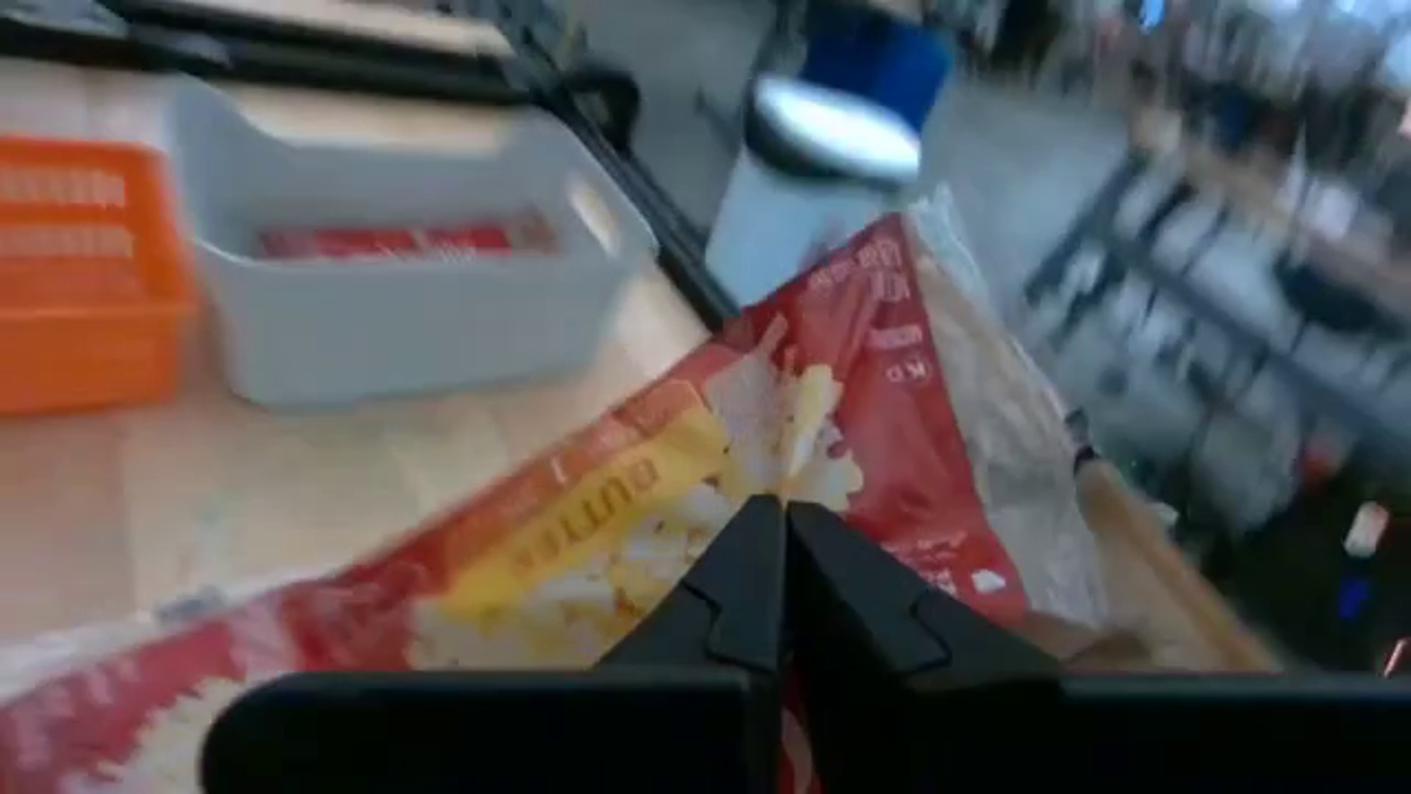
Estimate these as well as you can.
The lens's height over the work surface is 10 in.
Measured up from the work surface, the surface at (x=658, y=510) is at 7 in.
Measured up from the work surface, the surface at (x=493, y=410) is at 0 in.
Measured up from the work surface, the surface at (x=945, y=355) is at 8 in.
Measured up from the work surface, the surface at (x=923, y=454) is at 8 in.
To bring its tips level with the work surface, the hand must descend 7 in.
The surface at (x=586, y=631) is 6 in above the work surface.
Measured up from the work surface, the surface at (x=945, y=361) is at 8 in.
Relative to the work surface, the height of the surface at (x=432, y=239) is 0 in.
